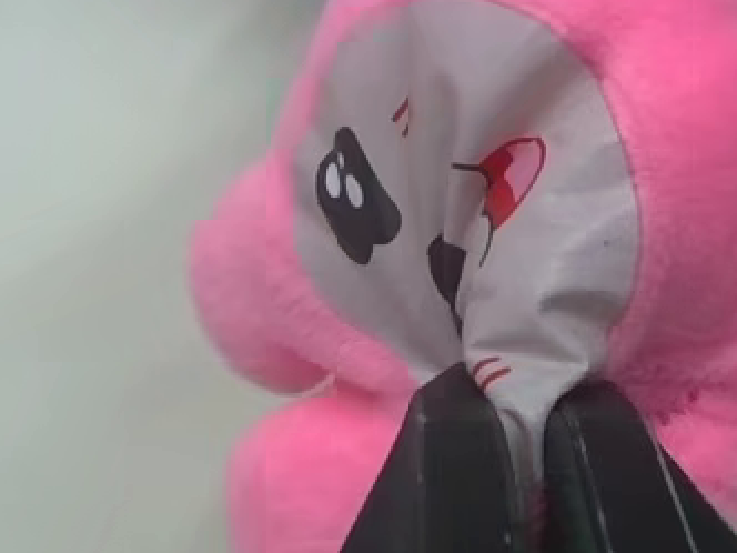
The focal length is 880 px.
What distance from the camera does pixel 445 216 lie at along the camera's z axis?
9.8 centimetres

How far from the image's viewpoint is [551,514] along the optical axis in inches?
2.96

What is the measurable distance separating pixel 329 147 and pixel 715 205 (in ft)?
0.15

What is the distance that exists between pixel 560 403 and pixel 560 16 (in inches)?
1.49

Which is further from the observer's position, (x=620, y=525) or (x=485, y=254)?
(x=485, y=254)

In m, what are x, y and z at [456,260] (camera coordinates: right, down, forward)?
(0.010, -0.002, 0.098)

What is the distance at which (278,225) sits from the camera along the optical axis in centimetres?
11.5

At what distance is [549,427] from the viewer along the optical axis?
78 millimetres

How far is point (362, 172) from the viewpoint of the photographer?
10.4cm

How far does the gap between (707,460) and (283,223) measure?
0.06 meters

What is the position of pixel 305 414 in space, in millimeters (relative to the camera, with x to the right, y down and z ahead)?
(-8, 18, 116)

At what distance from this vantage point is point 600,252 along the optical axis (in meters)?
0.08

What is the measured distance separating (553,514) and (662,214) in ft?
0.10

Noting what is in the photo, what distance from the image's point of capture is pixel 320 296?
111 millimetres

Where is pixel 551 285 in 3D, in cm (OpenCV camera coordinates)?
(1.7, 0.1, 8.3)

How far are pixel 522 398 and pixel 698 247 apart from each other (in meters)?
0.02

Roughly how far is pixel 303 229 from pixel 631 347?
0.145 feet

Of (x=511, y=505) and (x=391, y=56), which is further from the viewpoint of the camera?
(x=391, y=56)

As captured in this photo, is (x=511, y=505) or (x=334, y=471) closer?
(x=511, y=505)

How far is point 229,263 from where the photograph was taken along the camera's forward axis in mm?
122

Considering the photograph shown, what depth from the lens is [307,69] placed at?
11.5 centimetres
